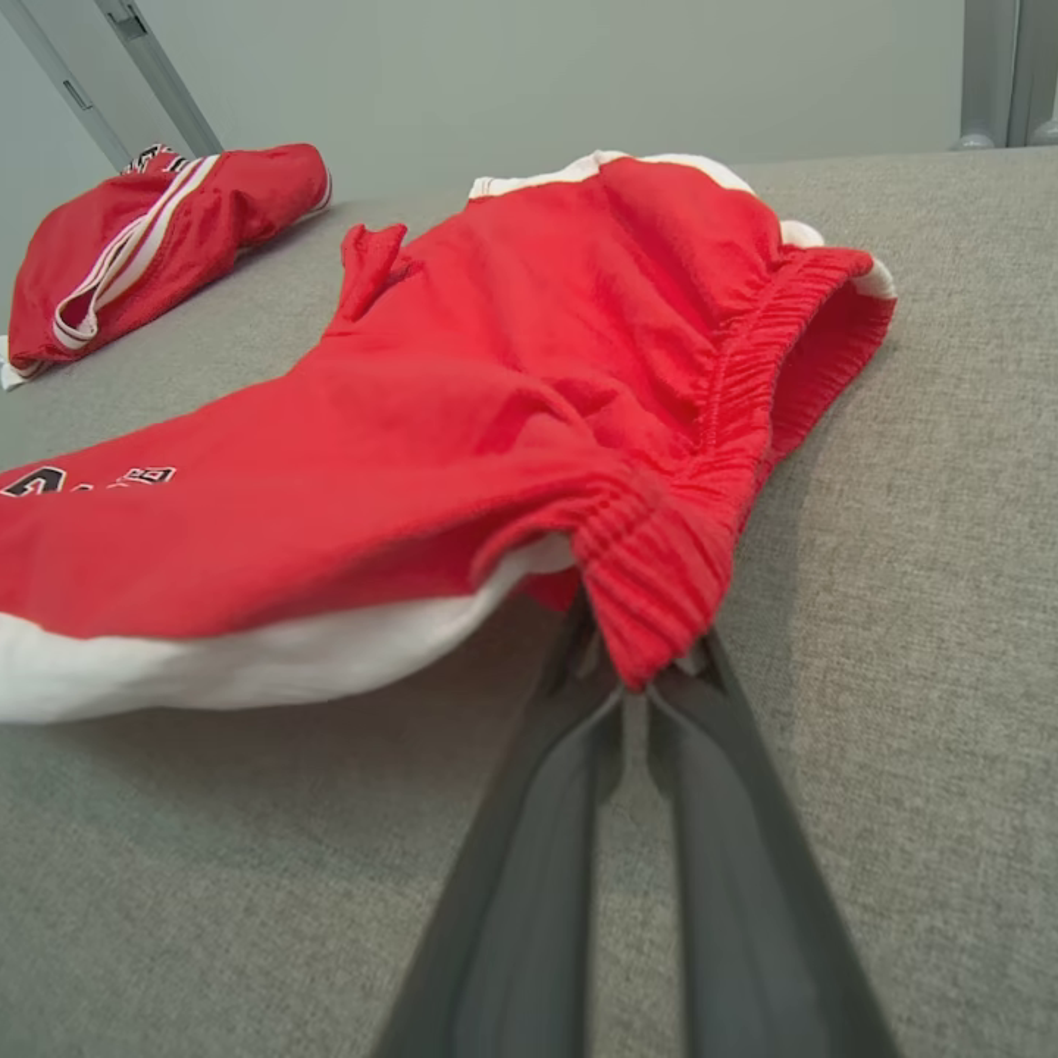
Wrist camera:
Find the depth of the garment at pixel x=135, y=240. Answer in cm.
Approximately 41.5 cm.
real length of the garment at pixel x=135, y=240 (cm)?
I'd put the garment at pixel x=135, y=240 at 20.3 cm.
